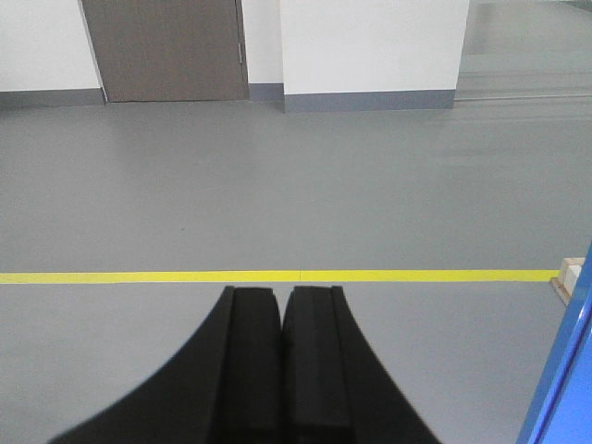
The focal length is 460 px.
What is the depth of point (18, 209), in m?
1.87
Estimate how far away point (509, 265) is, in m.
1.45
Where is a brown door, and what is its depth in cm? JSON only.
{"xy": [167, 52], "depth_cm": 273.1}
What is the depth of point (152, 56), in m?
2.75
